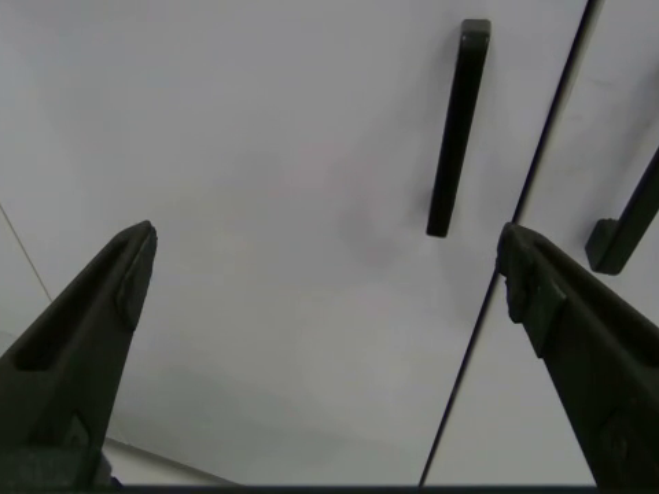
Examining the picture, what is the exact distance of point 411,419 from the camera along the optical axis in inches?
14.98

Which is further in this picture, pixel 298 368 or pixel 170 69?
pixel 298 368

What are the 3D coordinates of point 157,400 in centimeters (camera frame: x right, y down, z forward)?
(-20.2, 17.8, 50.7)

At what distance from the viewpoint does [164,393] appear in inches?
19.40

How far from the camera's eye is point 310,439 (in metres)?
0.45

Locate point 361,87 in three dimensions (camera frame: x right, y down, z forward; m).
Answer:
(0.015, -0.080, 0.225)

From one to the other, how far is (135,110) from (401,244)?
0.601 feet

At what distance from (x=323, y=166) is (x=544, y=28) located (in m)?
0.12

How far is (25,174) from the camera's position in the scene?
330 millimetres

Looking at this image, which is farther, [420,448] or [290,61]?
[420,448]

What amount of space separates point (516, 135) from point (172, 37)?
0.18m

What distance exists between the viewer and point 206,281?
0.35m

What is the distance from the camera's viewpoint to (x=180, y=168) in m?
0.29

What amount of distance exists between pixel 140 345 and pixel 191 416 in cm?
11.9

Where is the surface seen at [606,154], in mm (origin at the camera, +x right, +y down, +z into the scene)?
(124, -42, 211)

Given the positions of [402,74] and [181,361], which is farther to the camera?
[181,361]

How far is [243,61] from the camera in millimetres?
233

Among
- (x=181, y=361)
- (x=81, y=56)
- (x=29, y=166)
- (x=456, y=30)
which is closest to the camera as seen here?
(x=456, y=30)

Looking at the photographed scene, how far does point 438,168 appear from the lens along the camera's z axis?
0.733ft

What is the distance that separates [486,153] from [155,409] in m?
0.48

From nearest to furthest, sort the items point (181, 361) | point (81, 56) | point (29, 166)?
point (81, 56) < point (29, 166) < point (181, 361)

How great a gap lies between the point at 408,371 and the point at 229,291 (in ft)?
0.49

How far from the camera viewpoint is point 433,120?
22.5cm
